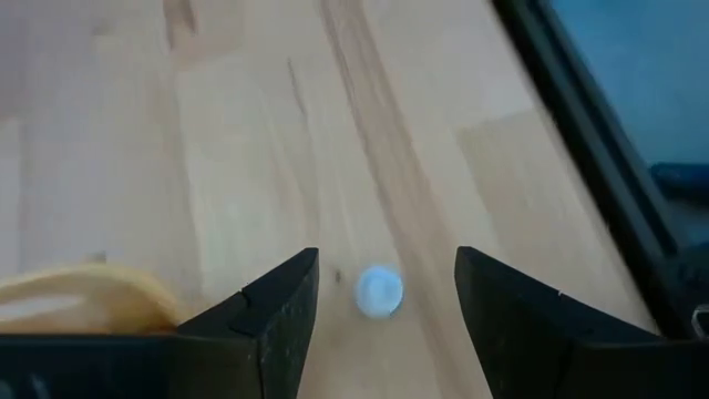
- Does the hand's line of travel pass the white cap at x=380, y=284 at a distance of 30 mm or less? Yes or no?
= yes
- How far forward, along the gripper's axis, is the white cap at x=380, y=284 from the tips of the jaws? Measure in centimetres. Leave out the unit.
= 1.1
